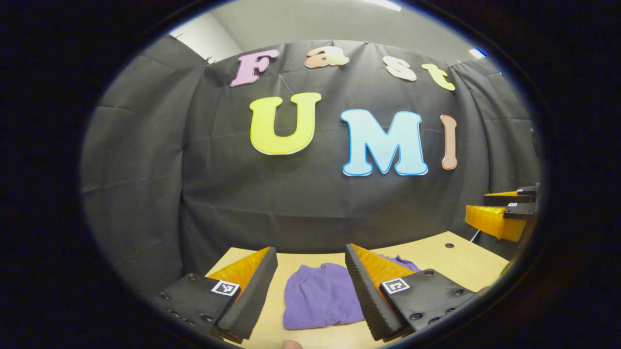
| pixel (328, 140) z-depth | 65 centimetres |
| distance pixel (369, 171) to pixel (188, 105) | 129 centimetres |
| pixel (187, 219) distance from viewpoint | 75 centimetres |
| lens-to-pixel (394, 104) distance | 61 centimetres |
